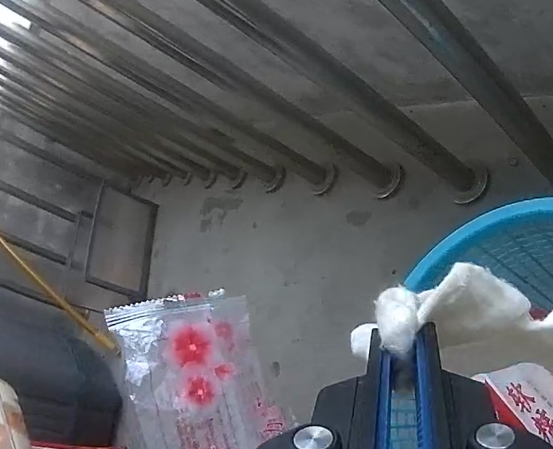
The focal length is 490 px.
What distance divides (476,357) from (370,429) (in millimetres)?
72

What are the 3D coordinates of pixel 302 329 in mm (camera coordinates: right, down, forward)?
(37, 162, 755)

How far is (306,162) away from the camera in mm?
806

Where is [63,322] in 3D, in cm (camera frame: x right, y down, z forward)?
(-75.6, 32.6, 157.7)

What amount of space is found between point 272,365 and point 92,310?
76.4 centimetres

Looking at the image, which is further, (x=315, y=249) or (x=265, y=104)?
(x=315, y=249)

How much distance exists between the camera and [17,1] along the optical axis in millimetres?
579

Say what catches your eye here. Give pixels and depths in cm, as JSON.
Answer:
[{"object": "dark bag", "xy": [5, 368], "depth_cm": 106.5}]

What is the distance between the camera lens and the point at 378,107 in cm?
47.4

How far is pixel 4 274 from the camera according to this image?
1.497 metres

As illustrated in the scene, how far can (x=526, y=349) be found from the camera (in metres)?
0.130

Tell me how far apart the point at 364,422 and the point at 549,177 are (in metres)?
0.436

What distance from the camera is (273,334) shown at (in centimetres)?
80.5

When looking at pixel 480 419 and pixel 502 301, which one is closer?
pixel 480 419

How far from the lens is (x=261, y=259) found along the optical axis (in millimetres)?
909

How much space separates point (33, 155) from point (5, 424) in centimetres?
117.4

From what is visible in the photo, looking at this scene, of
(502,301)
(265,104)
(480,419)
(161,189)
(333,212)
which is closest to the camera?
(480,419)

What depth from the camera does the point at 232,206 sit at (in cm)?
106.7
